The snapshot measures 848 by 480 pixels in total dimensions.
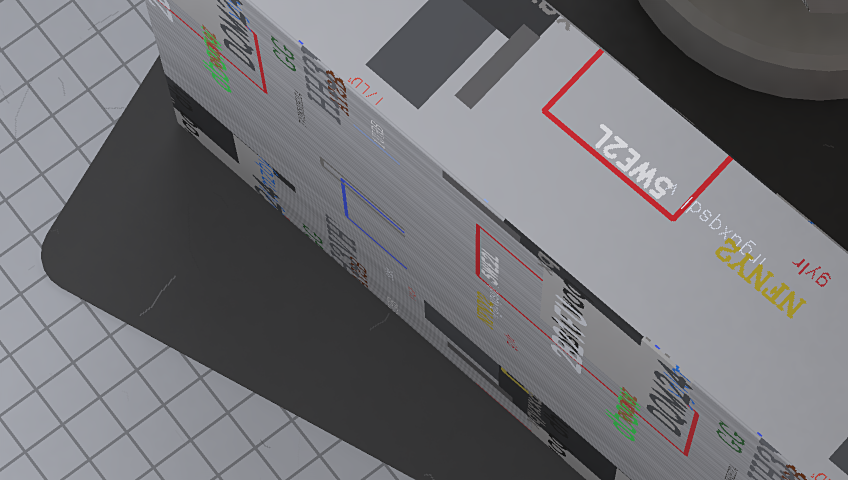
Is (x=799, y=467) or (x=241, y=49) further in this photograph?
(x=241, y=49)

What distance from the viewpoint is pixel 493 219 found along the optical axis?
805mm

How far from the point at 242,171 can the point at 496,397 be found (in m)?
0.115

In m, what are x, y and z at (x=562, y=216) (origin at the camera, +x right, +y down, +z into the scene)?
(0.037, -0.006, 0.798)

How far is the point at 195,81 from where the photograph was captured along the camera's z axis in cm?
94.2

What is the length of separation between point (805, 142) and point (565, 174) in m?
0.222

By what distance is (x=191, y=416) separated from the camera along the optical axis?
97.8 centimetres

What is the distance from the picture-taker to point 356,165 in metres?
0.871

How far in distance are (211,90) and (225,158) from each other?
0.065 metres

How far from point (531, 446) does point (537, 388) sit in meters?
0.057

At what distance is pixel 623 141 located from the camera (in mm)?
805

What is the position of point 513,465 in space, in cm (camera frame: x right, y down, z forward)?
(2.9, 7.4, 97.0)

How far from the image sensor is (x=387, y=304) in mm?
986

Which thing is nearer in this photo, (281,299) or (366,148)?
(366,148)

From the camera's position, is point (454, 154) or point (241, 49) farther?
point (241, 49)

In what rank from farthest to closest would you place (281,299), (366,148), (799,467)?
(281,299), (366,148), (799,467)

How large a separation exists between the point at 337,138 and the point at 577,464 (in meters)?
0.160

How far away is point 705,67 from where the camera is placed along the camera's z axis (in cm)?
100.9

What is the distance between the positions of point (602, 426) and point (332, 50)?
0.156m

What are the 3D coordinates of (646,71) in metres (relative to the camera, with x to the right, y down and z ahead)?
(0.076, -0.058, 1.013)

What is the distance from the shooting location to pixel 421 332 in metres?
0.980

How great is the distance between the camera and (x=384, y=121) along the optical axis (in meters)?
0.810

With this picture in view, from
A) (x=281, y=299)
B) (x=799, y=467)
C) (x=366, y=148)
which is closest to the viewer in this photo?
(x=799, y=467)
